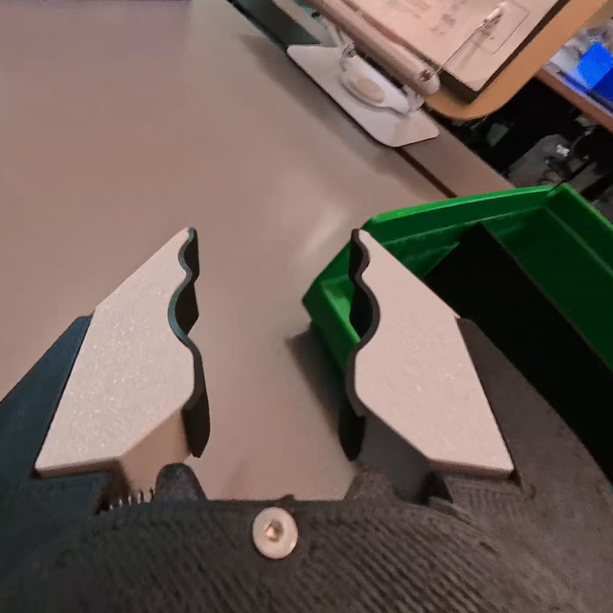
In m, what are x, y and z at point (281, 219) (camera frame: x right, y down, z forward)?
(-0.024, -0.080, 0.335)

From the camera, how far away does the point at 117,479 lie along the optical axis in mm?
64

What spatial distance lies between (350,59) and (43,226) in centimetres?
54.3

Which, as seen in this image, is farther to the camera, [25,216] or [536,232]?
[536,232]

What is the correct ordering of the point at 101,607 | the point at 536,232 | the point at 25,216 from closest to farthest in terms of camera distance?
the point at 101,607
the point at 25,216
the point at 536,232

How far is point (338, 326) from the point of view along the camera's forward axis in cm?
23.9

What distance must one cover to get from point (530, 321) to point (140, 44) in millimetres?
465

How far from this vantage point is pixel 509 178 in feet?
8.098

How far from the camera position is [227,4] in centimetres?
52.7

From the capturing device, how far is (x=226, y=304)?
0.264 meters

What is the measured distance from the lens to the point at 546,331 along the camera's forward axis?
0.296 meters

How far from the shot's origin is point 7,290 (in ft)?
0.668

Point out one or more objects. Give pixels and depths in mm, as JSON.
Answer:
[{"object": "green bin", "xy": [609, 278], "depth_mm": 372}, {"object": "beige table", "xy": [15, 154], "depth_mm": 246}, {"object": "black divider", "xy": [535, 342], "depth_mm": 305}]

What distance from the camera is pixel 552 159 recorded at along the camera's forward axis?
2.936m

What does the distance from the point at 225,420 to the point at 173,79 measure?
0.351 meters

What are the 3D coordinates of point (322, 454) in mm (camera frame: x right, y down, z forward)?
(8, 86, 243)

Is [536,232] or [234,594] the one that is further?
[536,232]

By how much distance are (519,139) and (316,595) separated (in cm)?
214.6
